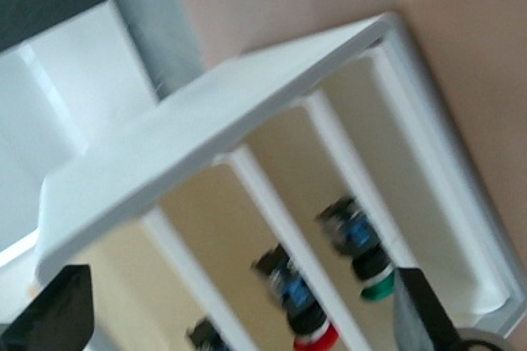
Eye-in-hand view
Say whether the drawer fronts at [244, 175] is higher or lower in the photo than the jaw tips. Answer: higher
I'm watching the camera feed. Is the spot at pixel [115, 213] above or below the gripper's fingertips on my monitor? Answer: above
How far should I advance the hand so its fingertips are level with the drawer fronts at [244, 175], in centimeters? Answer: 16.9
